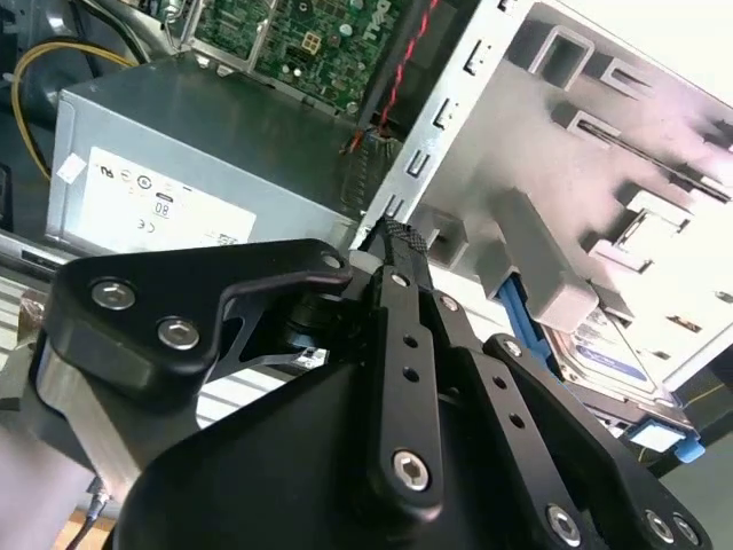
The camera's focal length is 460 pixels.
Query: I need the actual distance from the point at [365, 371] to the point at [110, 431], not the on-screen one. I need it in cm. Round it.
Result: Around 5 centimetres.
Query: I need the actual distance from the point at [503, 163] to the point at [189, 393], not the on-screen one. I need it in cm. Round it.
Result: Around 33 centimetres.
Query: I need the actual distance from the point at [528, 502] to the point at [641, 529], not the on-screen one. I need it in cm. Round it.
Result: Around 3 centimetres.
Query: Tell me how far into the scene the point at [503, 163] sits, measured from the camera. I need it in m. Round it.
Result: Around 0.35 metres.
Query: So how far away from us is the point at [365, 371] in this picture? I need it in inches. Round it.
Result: Around 4 inches.
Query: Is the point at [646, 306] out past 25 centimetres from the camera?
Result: Yes.
